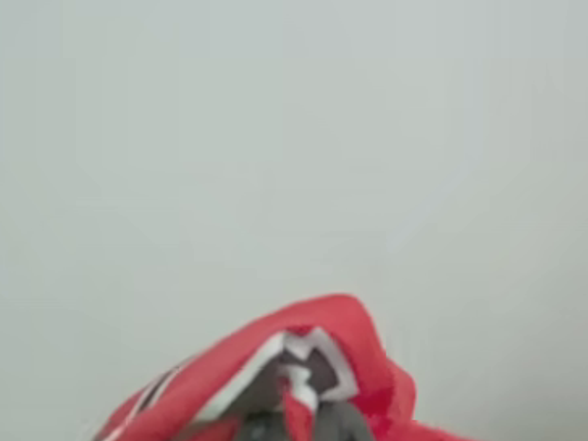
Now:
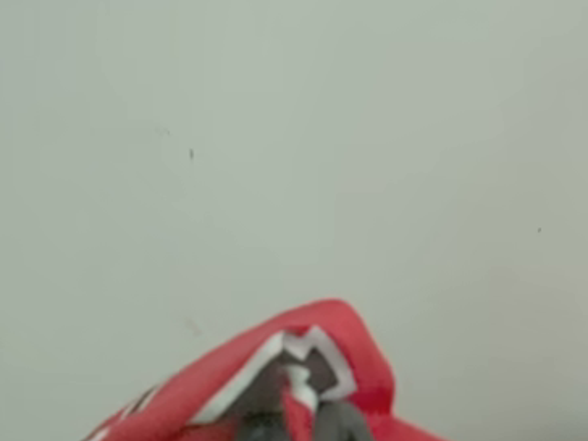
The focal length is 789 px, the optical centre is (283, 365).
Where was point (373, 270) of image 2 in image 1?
[554, 177]
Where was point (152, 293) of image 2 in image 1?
[324, 211]
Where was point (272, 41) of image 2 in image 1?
out of view
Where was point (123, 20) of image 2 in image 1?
out of view
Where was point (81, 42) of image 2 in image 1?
out of view
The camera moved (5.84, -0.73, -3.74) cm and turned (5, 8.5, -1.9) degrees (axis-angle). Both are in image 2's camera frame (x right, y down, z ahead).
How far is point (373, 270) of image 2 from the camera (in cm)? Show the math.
Same point in image 1: (554, 177)
Lens distortion: small
Without the rotation = (554, 177) rotated by (-5, -8.5, 1.9) degrees = (430, 261)
Disparity in x = 430 - 373 = 57 px
Pixels from centre = 430 - 283 = 147 px
Depth = (focal length · move right - pixels from centre · move ahead) / disparity = (789 · 5.84 - 147 · (-3.74)) / 57 = (4607.76 - (-549.78)) / 57 = 5157.54 / 57 = 90.5 cm
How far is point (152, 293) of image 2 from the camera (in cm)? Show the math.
Same point in image 1: (324, 211)
Lens distortion: small
Without the rotation = (324, 211) rotated by (-5, -8.5, 1.9) degrees = (211, 281)
Disparity in x = 211 - 152 = 59 px
Pixels from centre = 211 - 283 = -72 px
Depth = (focal length · move right - pixels from centre · move ahead) / disparity = (789 · 5.84 - (-72) · (-3.74)) / 59 = (4607.76 - 269.28) / 59 = 4338.48 / 59 = 73.5 cm
